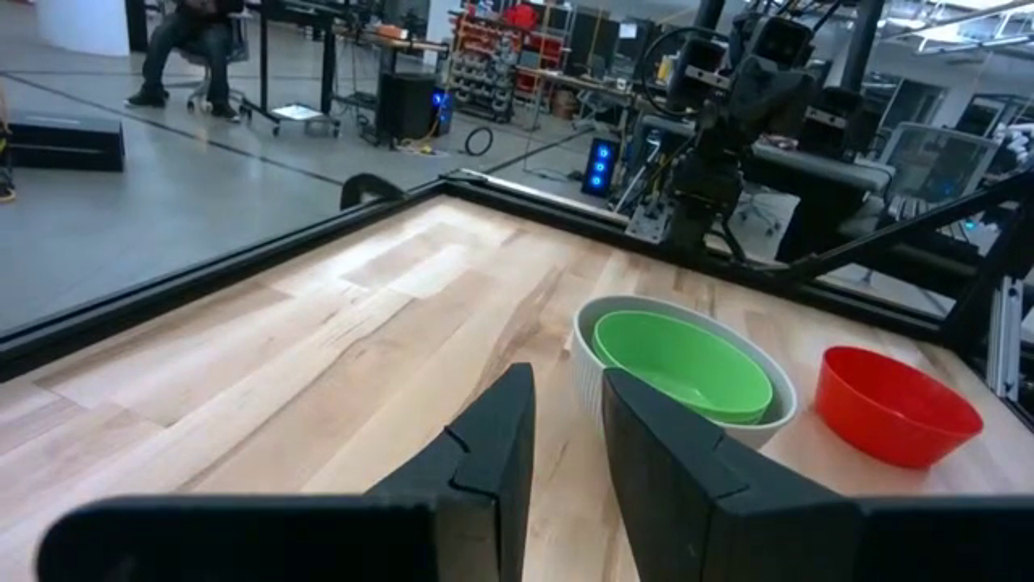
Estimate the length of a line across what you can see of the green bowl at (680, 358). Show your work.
Actual span ≈ 12.7 cm
Edges: (600, 320), (768, 404)
Span in pixels = √((768 - 600)² + (404 - 320)²) = 188 px
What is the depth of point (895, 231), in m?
0.725
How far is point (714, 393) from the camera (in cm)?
39.9
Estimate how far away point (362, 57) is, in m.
4.626
